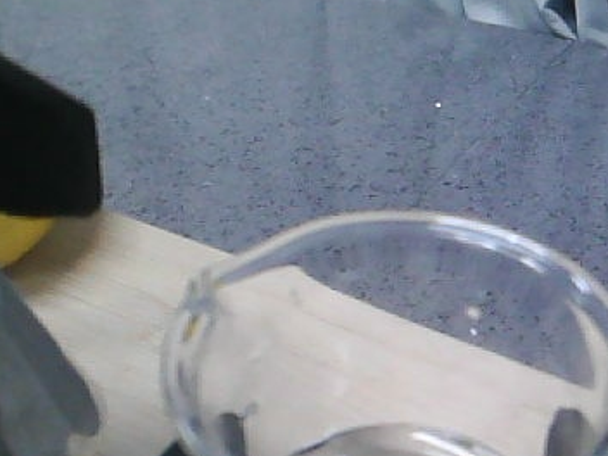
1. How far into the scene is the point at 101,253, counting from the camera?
Around 0.338 metres.
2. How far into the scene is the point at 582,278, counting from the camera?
Around 0.301 metres.
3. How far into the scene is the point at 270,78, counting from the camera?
Around 0.514 metres.
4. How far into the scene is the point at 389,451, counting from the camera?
Around 0.144 metres.
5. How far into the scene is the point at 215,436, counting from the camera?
Around 0.106 metres.
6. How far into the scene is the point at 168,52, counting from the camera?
Around 0.549 metres.
